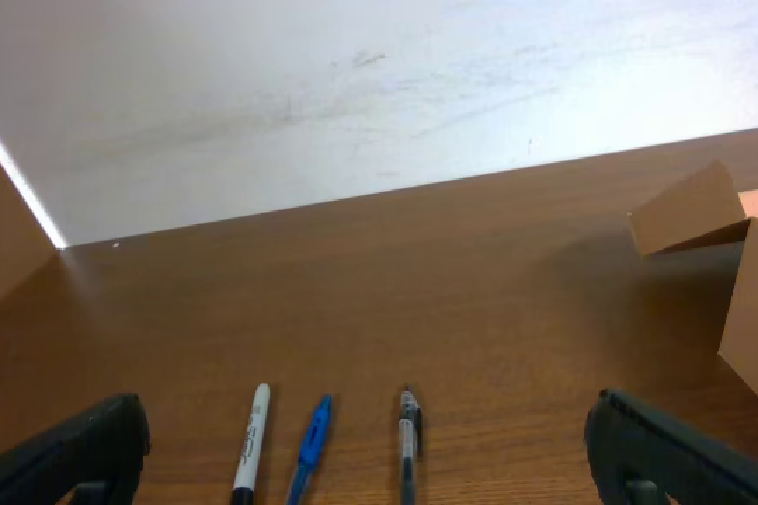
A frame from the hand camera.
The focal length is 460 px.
Operator: A card covers exactly one half of the image, left or right. Which half must it be if the part of the box at (699, 215) is hidden?
Robot: right
Operator: The box at (699, 215) lands on which side, right or left, if the image is flipped top-to-bottom?
Robot: right
